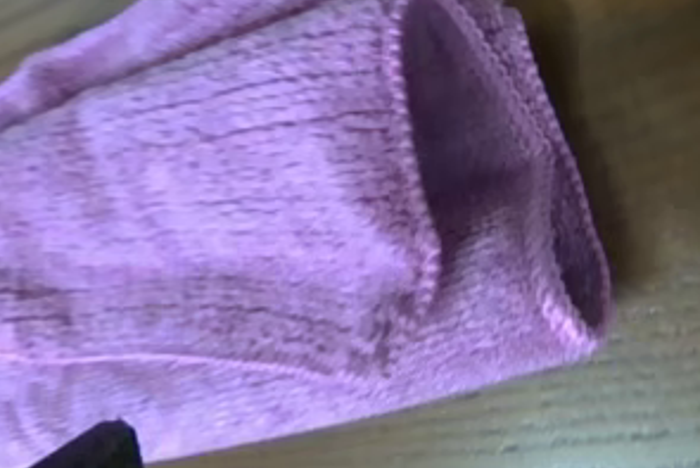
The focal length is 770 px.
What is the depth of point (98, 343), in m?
0.206
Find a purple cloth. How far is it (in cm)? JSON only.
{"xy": [228, 238], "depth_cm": 17.6}
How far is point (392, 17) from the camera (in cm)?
13.2
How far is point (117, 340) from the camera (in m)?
0.201
